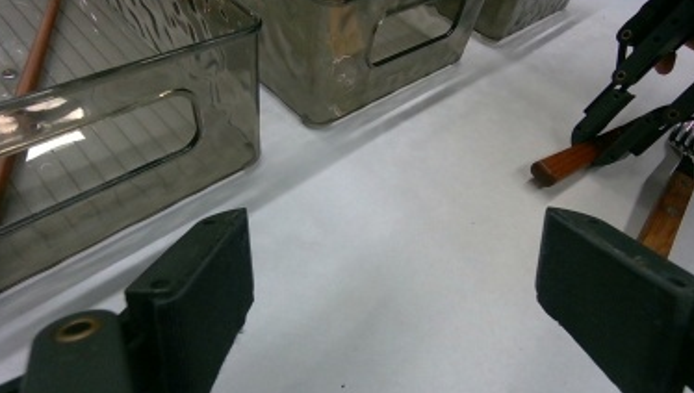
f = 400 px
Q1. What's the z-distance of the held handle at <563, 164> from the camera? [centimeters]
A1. I'd say 22.9 centimeters.

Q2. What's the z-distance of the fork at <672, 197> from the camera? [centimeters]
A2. I'd say 22.2 centimeters.

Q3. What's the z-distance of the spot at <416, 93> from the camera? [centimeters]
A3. I'd say 27.4 centimeters.

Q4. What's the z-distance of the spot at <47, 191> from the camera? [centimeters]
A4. I'd say 18.4 centimeters.

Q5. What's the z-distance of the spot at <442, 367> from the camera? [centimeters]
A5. I'd say 15.9 centimeters.

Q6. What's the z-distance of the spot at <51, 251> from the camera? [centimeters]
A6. I'd say 15.5 centimeters.

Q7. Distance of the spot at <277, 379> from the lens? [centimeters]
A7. The spot at <277, 379> sits about 14.9 centimeters away.

